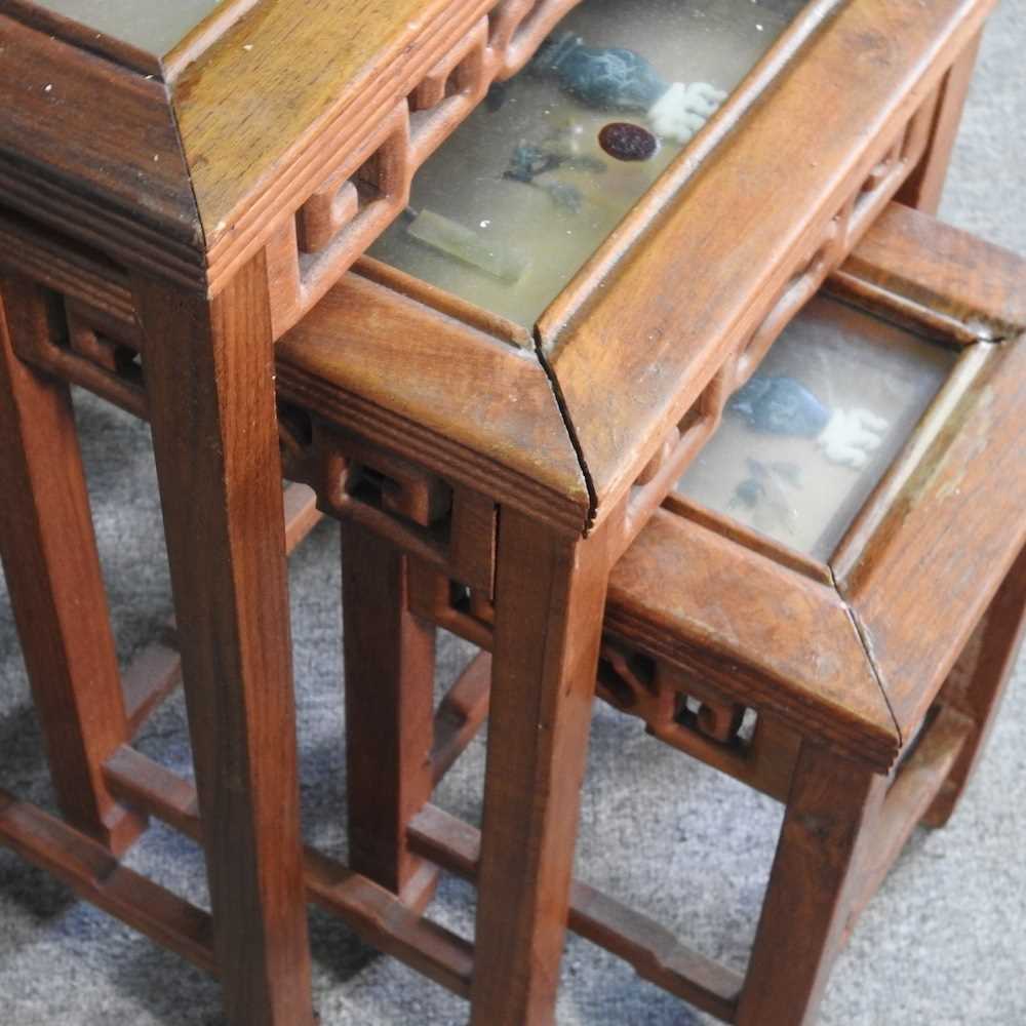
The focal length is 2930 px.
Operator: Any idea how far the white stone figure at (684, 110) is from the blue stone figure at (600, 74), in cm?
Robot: 5 centimeters
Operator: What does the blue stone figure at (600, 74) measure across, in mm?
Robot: 25 millimeters
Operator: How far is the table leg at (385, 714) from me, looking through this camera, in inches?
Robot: 52 inches
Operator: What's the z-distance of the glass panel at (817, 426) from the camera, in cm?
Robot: 125 centimeters
